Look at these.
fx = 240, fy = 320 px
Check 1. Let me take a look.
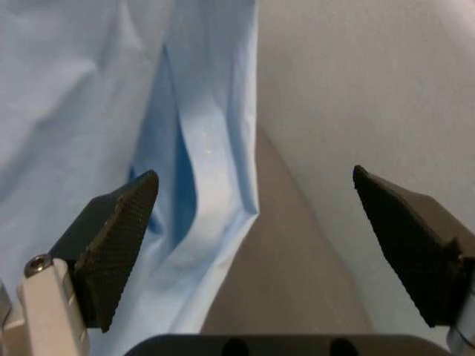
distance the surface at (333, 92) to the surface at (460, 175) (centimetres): 23.4
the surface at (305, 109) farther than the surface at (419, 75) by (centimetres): 11.6
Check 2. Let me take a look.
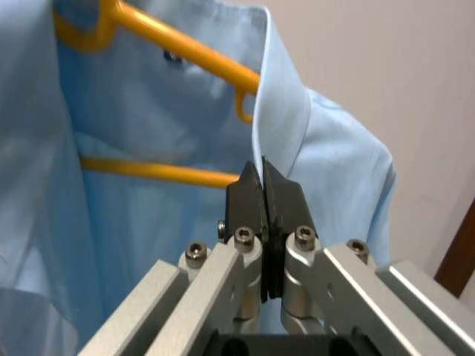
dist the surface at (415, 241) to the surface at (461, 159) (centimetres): 16.6
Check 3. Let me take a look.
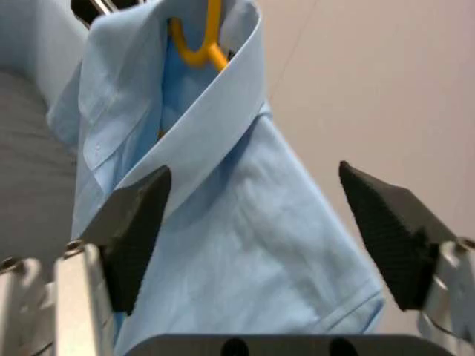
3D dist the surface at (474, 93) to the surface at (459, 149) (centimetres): 9.0
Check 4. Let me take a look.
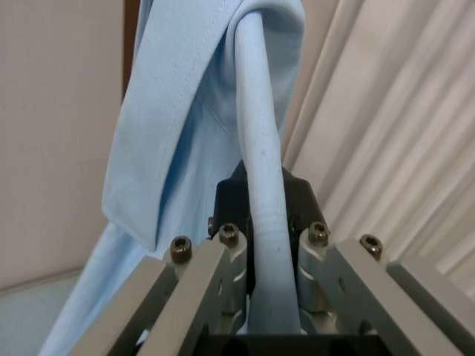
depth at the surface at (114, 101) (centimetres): 38.9
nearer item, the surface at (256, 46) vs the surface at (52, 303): surface at (256, 46)
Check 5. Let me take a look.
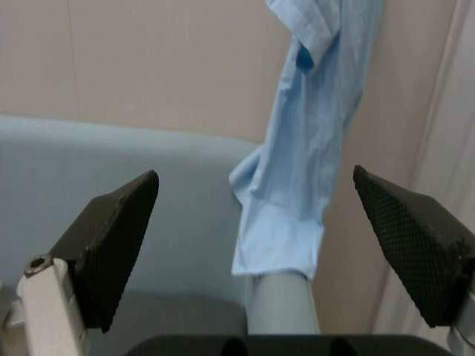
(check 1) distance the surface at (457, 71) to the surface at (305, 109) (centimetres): 24.8
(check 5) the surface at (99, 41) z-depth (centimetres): 64.5
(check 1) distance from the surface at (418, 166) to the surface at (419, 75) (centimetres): 11.7
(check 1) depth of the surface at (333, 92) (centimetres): 48.4
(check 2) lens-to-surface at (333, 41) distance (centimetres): 54.3
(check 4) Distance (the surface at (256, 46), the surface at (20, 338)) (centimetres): 56.0
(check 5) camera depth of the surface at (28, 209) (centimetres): 69.6
